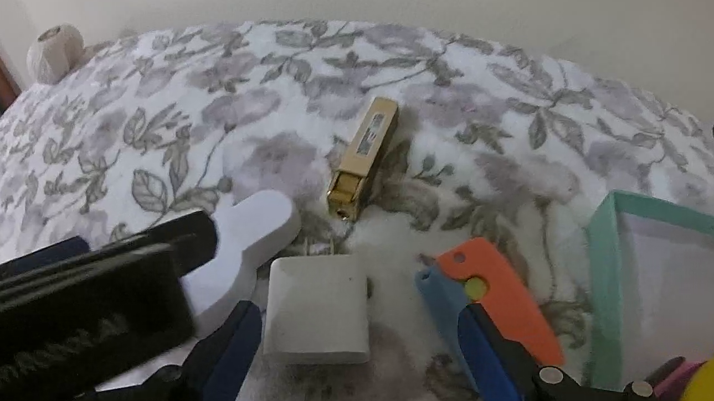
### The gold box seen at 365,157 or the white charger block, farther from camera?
gold box

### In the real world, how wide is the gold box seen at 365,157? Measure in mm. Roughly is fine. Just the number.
20

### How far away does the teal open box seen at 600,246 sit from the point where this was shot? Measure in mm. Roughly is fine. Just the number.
138

